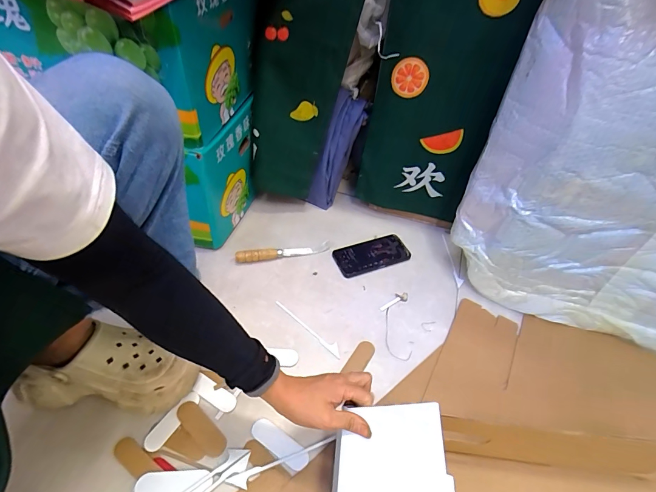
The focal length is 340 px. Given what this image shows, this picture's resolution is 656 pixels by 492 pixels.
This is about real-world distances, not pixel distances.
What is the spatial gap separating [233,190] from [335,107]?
0.280m

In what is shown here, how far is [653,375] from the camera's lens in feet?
1.964

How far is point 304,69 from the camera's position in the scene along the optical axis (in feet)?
2.201

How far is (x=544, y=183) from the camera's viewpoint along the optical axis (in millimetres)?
523

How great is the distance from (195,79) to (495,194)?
517 millimetres

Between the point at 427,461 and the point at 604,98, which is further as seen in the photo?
the point at 604,98

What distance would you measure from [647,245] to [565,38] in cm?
33.2

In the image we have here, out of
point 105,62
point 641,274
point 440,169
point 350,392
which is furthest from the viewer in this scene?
point 440,169

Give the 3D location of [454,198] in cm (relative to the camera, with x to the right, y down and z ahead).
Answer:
(28.2, -10.5, 77.1)

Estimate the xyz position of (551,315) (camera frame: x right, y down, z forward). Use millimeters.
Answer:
(429, 134, 662)

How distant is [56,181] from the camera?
226 mm

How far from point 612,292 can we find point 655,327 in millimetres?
107

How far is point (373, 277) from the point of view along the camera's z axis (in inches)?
28.35

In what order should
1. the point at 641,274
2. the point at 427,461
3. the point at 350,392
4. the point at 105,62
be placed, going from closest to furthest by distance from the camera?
the point at 105,62 < the point at 427,461 < the point at 350,392 < the point at 641,274

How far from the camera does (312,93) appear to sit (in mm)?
695

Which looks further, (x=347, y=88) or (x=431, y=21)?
(x=347, y=88)

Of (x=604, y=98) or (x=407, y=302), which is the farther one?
(x=407, y=302)

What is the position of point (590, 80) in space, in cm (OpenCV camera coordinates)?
(33.1, -20.9, 43.4)

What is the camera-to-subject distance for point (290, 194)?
829 mm

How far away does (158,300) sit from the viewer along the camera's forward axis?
0.330 metres

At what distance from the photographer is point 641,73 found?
1.353ft

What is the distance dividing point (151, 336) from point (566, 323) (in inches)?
27.96

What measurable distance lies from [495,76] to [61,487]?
2.874ft
